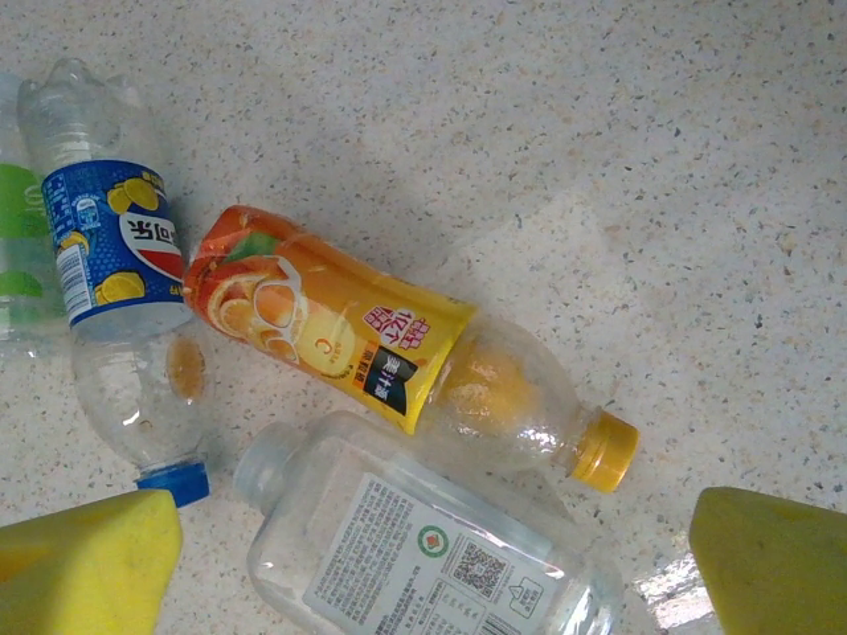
Operator: The arm nudges the orange bottle at (344, 338) directly toward the dented blue-label bottle at (113, 265). In which image direction does the orange bottle at (344, 338) move, right or left?
Robot: Left.
Operator: After a quarter turn clockwise of the image, which of the flat white-label bottle at (424, 562) or the orange bottle at (344, 338) lies closer to the right edge?
Robot: The orange bottle.
Operator: For someone being photographed and looking back at this camera, is the dented blue-label bottle at (113, 265) on their right or left?
Robot: Right.
